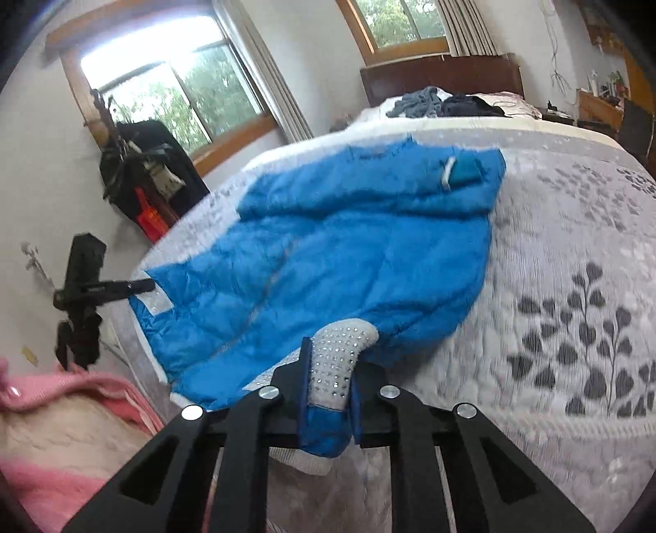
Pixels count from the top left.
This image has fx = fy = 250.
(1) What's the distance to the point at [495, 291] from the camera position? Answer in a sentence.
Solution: I'd estimate 7.5 inches.
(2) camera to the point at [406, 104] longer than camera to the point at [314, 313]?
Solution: yes
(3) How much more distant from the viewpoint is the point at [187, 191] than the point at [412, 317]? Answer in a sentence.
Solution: Depth difference is 39.4 inches.
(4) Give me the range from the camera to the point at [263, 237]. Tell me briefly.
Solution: Looks like 14.9 inches.
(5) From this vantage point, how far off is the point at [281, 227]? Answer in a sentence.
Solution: The point at [281, 227] sits about 14.9 inches away.
